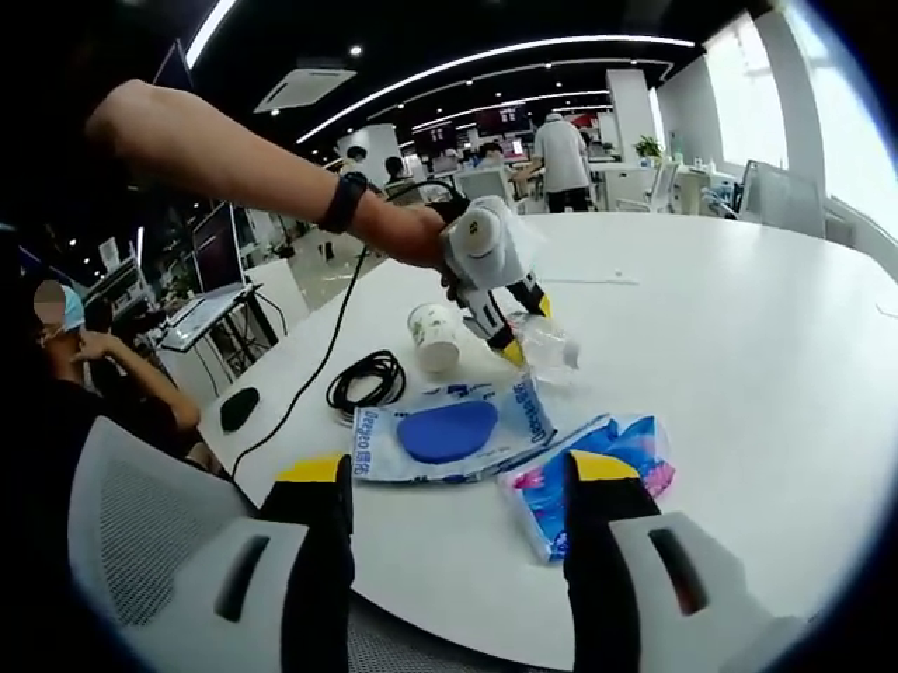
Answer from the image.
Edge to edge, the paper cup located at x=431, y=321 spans 55 mm.
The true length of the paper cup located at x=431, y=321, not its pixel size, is 94 mm.
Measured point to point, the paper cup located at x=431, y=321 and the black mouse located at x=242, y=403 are 371 mm apart.
